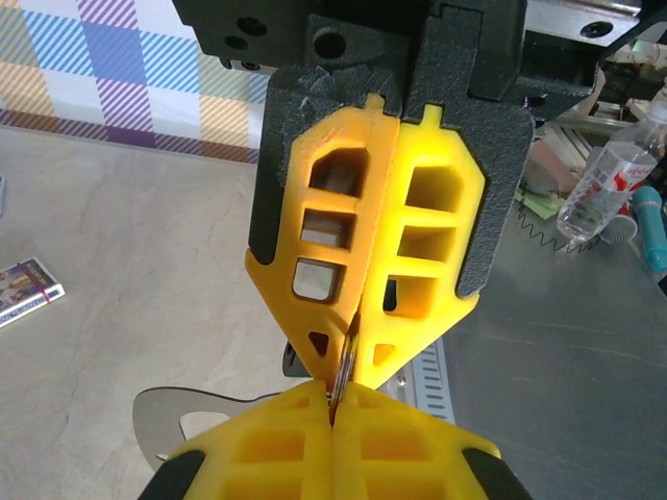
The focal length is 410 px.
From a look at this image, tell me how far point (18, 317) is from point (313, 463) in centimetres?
49.4

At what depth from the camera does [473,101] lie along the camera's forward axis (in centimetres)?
7.6

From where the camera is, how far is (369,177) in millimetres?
79

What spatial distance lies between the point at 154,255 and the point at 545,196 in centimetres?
65.3

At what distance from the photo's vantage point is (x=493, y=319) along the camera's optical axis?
53.4 centimetres

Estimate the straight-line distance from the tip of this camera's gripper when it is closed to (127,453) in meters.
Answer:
0.350

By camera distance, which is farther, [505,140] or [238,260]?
[238,260]

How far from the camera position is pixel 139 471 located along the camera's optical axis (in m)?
0.349

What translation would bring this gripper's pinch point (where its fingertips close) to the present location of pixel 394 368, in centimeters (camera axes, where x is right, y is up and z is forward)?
(1.5, 0.8, 0.1)

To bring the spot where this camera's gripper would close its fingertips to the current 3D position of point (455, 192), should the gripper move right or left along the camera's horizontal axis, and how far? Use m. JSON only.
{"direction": "right", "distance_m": 0.025}

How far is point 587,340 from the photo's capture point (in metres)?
0.533

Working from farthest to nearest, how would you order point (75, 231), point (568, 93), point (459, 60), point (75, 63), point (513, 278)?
point (75, 63), point (513, 278), point (75, 231), point (568, 93), point (459, 60)

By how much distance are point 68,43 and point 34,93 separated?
13.0 cm

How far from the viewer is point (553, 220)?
70.8cm

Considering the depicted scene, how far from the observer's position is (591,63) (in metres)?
0.100

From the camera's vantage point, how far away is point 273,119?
0.252 ft

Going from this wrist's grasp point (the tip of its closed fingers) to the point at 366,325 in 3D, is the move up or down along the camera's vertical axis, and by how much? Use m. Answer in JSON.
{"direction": "up", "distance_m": 0.019}

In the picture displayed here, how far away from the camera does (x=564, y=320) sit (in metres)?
0.552

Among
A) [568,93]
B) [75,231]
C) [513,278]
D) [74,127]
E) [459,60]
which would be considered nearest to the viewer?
[459,60]

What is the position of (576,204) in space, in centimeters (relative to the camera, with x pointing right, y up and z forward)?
(40.5, 7.6, 65.9)

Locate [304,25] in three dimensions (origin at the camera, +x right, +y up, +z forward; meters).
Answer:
(-0.005, 0.048, 0.086)

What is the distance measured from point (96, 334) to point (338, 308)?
435 millimetres

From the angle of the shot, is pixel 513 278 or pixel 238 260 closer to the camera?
pixel 238 260

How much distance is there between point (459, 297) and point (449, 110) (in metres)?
0.038

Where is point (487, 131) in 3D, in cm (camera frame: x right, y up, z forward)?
(3.1, 2.3, 7.8)

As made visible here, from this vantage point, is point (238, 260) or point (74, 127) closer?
point (238, 260)

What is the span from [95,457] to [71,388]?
76 mm
